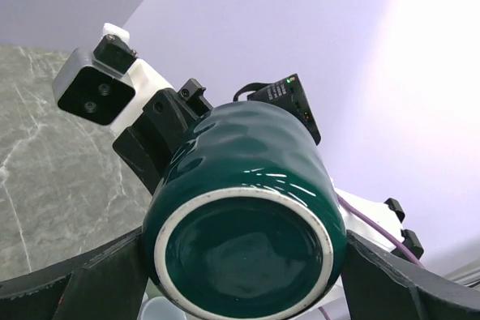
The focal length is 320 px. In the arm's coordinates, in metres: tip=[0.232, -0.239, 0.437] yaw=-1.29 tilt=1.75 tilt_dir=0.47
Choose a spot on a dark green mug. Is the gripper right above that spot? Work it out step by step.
Dark green mug: pixel (244, 231)
Going straight down, the gripper lands: below the image
Error right in the image ≈ -0.017 m
Error up in the image ≈ -0.024 m, ignoring height (the point only appears above the landing spot because of the viewpoint)
Image right, in the arm's axes = (cos(yaw), sin(yaw)) = (cos(-1.29), sin(-1.29)) = (0.277, -0.961)
Image up, in the arm's axes = (-sin(yaw), cos(yaw)) = (0.961, 0.277)
Move = error right * image right + error up * image up = -0.017 * (0.277, -0.961) + (-0.024) * (0.961, 0.277) = (-0.028, 0.010) m
New position = tip + move = (0.232, -0.239) + (-0.028, 0.010) = (0.204, -0.229) m
Distance to move = sqrt((-0.028)^2 + 0.010^2) = 0.030 m
Lined up (within 0.02 m)? 0.030 >= 0.02, so no
